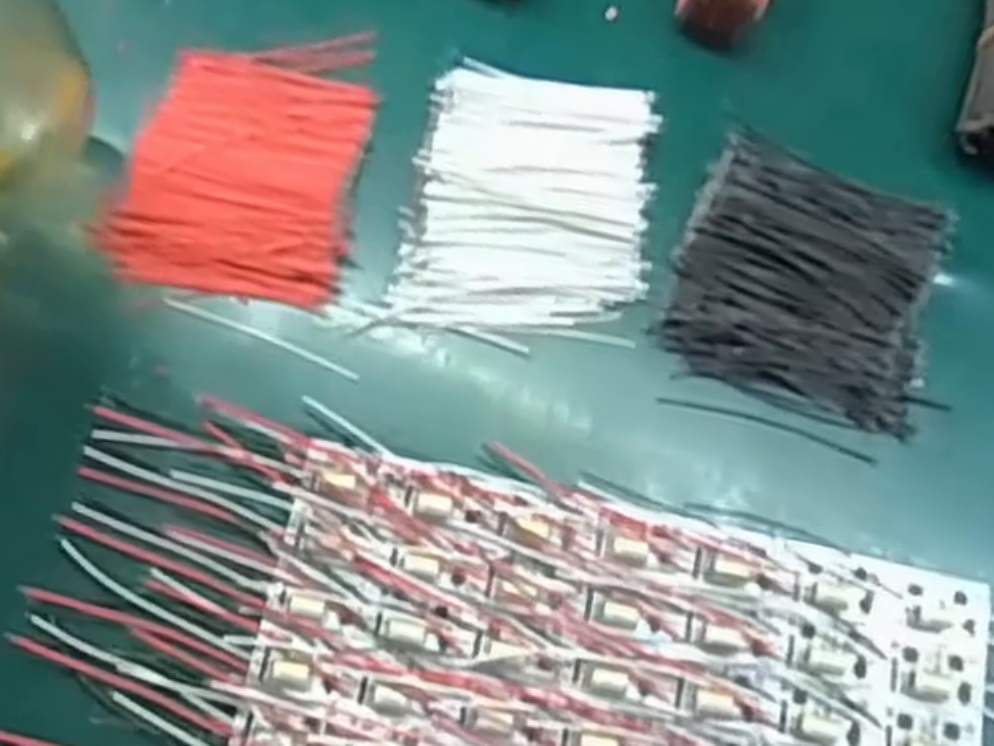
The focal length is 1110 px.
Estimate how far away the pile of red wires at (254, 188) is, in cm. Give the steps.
Opposite edges: (98, 227), (349, 227)
Physical size: about 10.2 cm
Size in pixels = 349 - 98 = 251 px
Distance from the camera = focal length * physical size / size in pixels = 1110 * 10.2 / 251 = 45.1 cm
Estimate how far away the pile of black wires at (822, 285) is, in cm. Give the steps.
Opposite edges: (680, 244), (921, 326)
Physical size: about 9.8 cm
Size in pixels = sqrt((921 - 680)^2 + (326 - 244)^2) = 255 px
Distance from the camera = focal length * physical size / size in pixels = 1110 * 9.8 / 255 = 42.7 cm
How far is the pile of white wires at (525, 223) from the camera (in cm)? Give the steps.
Opposite edges: (354, 327), (651, 93)
Physical size: about 15.0 cm
Size in pixels = sqrt((651 - 354)^2 + (327 - 93)^2) = 378 px
Distance from the camera = focal length * physical size / size in pixels = 1110 * 15.0 / 378 = 44.0 cm
